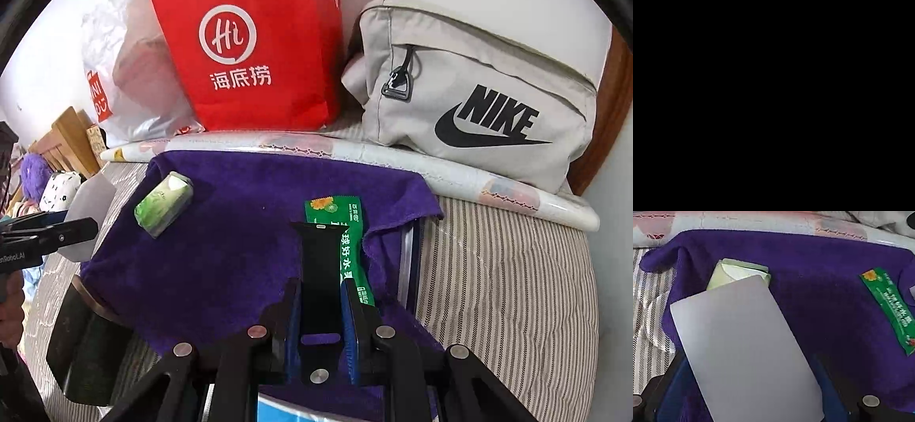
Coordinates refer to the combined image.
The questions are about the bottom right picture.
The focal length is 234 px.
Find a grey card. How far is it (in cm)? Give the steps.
Position in the image: (744, 365)
Edge pixels: (695, 377), (793, 334)
Size in the image = sqrt((793 - 695)^2 + (377 - 334)^2) = 107 px
Real size ≈ 5.0 cm
Distance from the camera = focal length * real size / size in the image = 234 * 5.0 / 107 = 10.9 cm
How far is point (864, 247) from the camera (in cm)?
27.8
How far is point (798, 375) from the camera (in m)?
0.103
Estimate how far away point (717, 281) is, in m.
0.209
